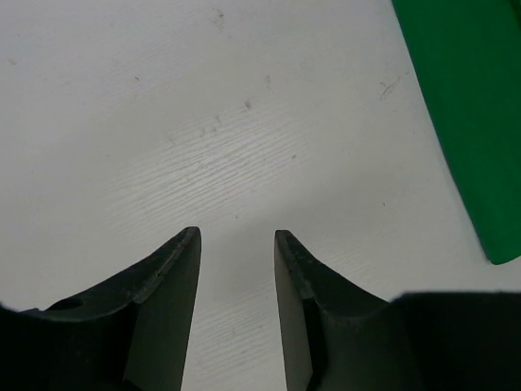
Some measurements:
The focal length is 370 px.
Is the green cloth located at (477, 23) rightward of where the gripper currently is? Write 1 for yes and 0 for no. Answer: 1
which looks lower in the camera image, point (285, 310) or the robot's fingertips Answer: point (285, 310)
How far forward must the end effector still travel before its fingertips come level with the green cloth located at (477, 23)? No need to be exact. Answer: 26 centimeters
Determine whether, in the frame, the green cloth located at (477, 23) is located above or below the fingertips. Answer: above
